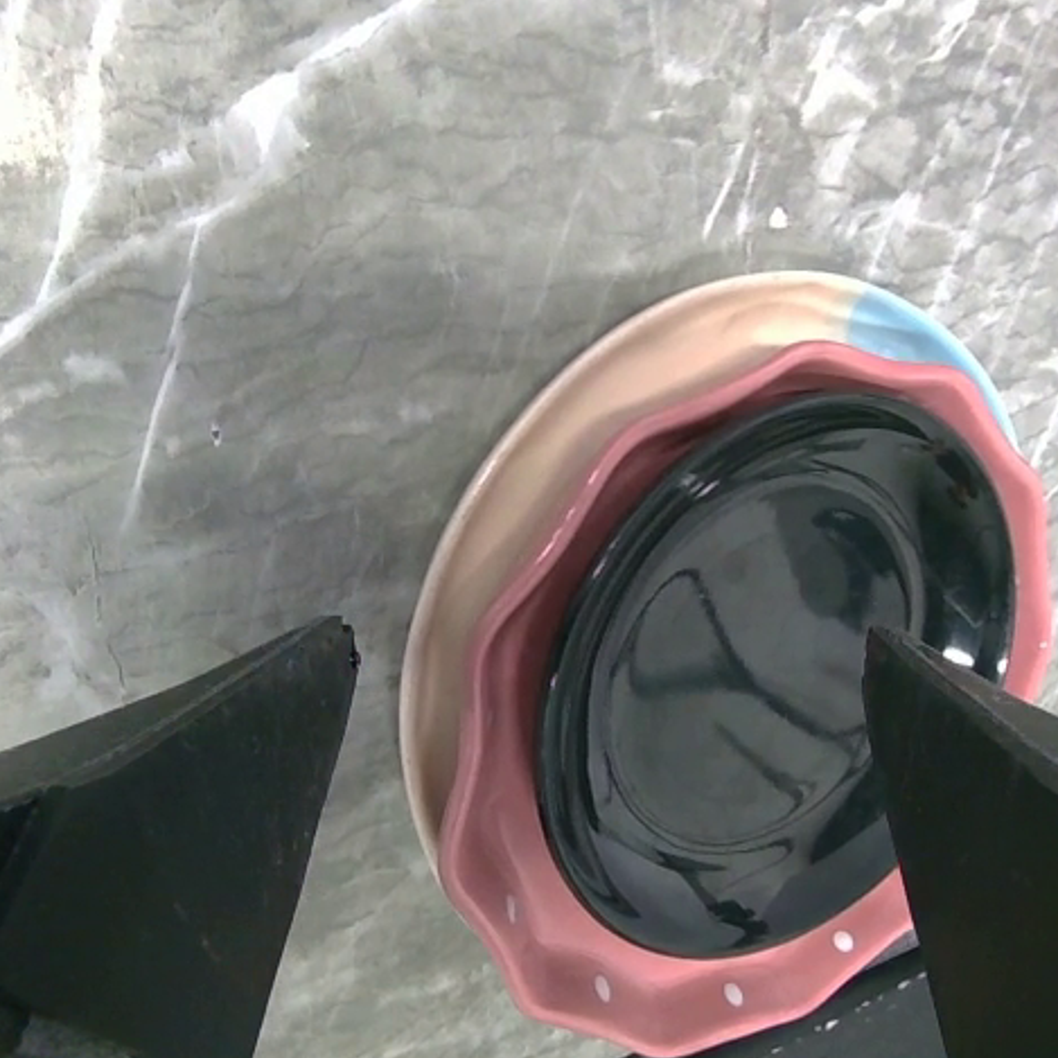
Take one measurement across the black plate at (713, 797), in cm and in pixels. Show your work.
Real size ≈ 14.4 cm
Opposite edges: (621, 935), (915, 409)
Size in pixels = √((915 - 621)² + (935 - 409)²) = 603 px
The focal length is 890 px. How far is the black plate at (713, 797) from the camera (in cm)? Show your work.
Depth = focal length × real size / size in pixels = 890 × 14.4 / 603 = 21.3 cm
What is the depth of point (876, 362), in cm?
21.0
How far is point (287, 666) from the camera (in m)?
0.12
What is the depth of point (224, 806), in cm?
10.4
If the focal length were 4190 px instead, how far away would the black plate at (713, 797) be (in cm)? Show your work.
Depth = focal length × real size / size in pixels = 4190 × 14.4 / 603 = 100.1 cm
